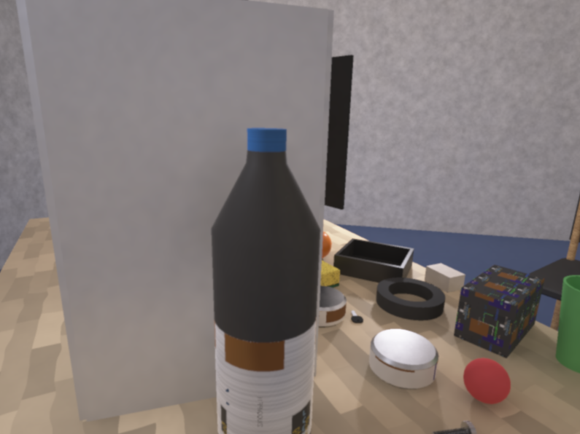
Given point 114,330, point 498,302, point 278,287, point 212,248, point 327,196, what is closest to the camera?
point 278,287

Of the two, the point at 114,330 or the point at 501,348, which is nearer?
the point at 114,330

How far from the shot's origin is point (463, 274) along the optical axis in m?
0.724

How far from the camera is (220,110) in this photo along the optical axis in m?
0.359

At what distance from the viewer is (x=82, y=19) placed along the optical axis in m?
0.309

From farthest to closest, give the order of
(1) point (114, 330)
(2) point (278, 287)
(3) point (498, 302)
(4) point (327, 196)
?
(4) point (327, 196), (3) point (498, 302), (1) point (114, 330), (2) point (278, 287)

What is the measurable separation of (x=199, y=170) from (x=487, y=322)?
0.449 m

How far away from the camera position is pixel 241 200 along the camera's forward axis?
27.6 centimetres

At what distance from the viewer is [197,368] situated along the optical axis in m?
0.425

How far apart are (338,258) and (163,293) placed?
45.3 centimetres

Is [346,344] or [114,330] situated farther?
[346,344]

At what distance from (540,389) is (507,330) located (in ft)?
0.253

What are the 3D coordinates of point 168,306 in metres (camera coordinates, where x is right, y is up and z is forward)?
(-0.128, -0.094, 0.395)

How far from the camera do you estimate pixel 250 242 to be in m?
0.266

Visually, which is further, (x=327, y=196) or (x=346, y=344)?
(x=327, y=196)

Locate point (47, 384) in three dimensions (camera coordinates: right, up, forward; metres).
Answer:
(-0.293, -0.202, 0.456)

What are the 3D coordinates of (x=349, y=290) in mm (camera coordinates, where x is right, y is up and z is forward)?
(114, -140, 719)

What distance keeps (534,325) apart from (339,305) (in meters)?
0.320

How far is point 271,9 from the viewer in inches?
13.75

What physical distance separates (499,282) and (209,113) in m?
0.492

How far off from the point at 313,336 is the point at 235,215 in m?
0.124

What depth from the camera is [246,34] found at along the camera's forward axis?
349 millimetres

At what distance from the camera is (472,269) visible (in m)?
2.629
